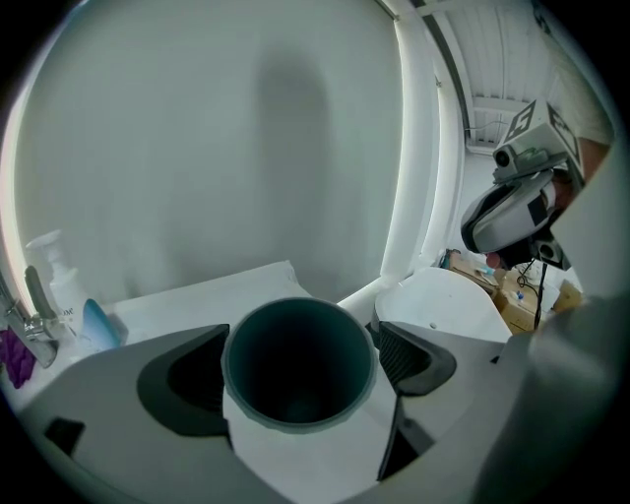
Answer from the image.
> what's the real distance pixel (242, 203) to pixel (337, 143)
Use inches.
Approximately 14.2 inches
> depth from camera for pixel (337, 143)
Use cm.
Approximately 42.4 centimeters
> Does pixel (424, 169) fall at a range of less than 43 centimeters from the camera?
No
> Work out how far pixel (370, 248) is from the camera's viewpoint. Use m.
Approximately 0.755 meters
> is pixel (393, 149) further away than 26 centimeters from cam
Yes
